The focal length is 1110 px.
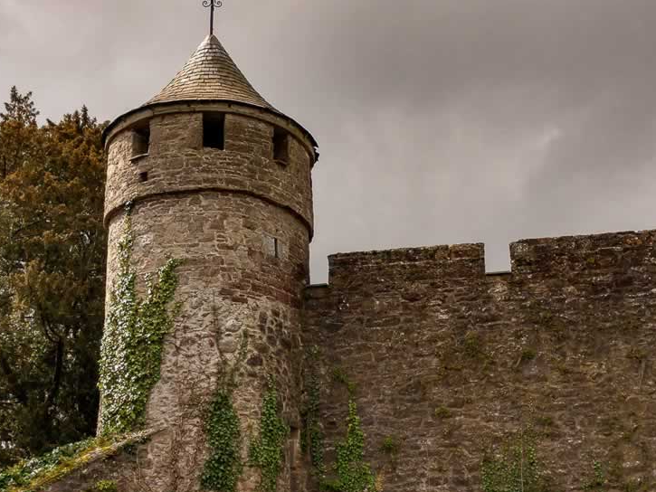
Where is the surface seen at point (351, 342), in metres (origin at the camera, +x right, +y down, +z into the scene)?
(0.37, 1.54, 17.73)

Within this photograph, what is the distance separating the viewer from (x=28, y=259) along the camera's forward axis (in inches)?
858

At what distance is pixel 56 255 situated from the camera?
71.5ft

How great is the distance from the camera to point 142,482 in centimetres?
1528

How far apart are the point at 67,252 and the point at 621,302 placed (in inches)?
420

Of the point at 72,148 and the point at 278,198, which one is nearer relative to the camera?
the point at 278,198

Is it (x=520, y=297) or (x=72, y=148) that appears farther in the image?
(x=72, y=148)

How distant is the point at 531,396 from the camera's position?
17027 mm

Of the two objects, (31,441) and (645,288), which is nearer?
(645,288)

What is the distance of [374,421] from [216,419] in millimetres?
2763

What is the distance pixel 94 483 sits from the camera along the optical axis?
14897mm

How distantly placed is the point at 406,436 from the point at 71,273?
7.89m

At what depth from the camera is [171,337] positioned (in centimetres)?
1624

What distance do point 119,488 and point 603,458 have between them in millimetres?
7075

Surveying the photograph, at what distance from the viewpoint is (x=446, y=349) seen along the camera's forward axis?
17462 mm

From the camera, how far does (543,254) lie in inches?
698

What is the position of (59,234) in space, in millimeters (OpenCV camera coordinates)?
(-5276, -223, 21619)

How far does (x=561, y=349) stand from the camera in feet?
56.4

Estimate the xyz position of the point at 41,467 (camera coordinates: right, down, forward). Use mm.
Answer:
(-3960, 3055, 15161)

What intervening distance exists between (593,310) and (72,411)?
10095 mm

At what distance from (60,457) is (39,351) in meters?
5.83
